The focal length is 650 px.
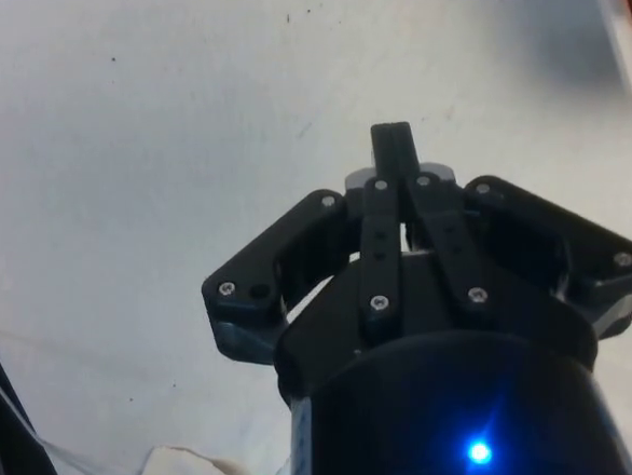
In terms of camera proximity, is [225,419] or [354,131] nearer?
[354,131]

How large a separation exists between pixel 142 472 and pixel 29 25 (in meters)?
0.589

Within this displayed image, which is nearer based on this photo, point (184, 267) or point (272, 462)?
point (184, 267)

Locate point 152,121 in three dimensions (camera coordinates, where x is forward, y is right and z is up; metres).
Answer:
(0.467, -0.116, 0.082)

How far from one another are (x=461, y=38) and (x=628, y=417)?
508 mm

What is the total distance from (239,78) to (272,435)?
475mm

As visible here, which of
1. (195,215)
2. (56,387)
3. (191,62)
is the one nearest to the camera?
(191,62)

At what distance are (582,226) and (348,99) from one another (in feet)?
1.003

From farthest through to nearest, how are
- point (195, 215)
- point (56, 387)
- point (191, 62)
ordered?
point (56, 387) → point (195, 215) → point (191, 62)

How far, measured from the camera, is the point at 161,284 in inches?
23.19

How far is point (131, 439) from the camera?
31.10 inches

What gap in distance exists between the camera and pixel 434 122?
461 millimetres

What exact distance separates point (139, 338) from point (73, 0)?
1.130 feet

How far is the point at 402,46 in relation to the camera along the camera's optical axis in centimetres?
42.2

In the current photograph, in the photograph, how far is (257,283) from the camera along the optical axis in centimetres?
15.4

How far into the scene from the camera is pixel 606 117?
45.5 centimetres

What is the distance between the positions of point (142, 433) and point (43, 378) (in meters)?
0.140

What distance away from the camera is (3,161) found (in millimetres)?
496

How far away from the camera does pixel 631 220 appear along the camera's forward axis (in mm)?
521

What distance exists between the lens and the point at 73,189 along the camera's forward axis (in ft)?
1.685

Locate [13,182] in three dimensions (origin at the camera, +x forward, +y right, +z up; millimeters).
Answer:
(511, -235, 42)

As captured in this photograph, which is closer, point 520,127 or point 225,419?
point 520,127

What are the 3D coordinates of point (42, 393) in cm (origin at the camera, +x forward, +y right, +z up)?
(72.2, -30.1, -17.2)
